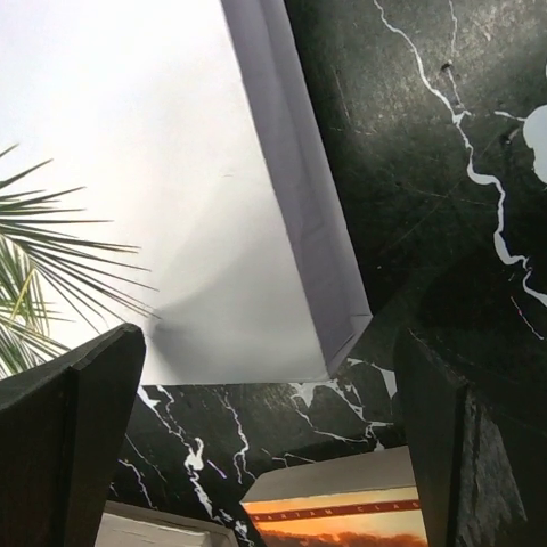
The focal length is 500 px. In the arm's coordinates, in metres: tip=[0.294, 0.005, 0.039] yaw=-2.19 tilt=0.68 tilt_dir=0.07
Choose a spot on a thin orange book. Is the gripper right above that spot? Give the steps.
Thin orange book: at (337, 501)
Where the gripper would land: (264, 336)
Offset right in the picture ≈ 0.021 m
Offset up in the picture ≈ -0.065 m
Picture right, in the arm's axes = (cos(yaw), sin(yaw)) = (cos(-2.19), sin(-2.19)) = (-0.580, -0.814)
Picture up, in the arm's axes = (-sin(yaw), cos(yaw)) = (0.814, -0.580)
Move = offset right × picture right + offset up × picture up = 0.021 × (-0.580, -0.814) + (-0.065) × (0.814, -0.580) = (-0.065, 0.021) m
New position = tip + move = (0.294, 0.005) + (-0.065, 0.021) = (0.229, 0.026) m
Length of the move = √((-0.065)² + 0.021²) = 0.068 m
Lined up (within 0.02 m)? 0.068 ≥ 0.02, so no
